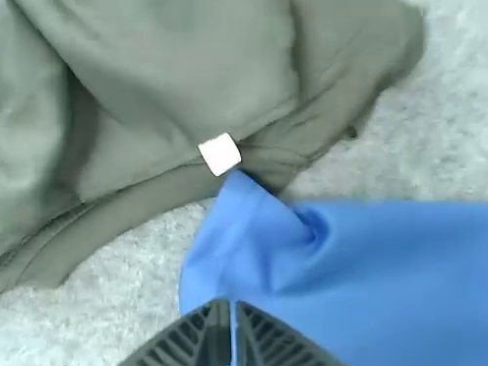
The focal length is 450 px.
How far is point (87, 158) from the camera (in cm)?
17.6
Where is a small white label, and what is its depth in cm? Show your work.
Pixel: (219, 154)
Endpoints: (204, 162), (236, 146)
Size in the image = √((236 − 204)² + (162 − 146)²) = 36 px
Real size ≈ 1.3 cm
Distance from the camera = focal length × real size / size in the image = 450 × 1.3 / 36 = 16.2 cm
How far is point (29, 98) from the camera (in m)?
0.16
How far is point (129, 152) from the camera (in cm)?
17.8
